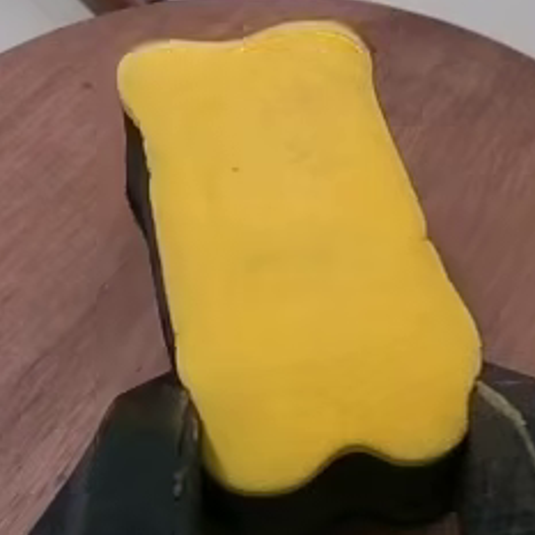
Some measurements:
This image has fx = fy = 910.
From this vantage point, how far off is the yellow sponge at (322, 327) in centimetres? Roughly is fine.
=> about 9 cm
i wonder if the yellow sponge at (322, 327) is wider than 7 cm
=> no
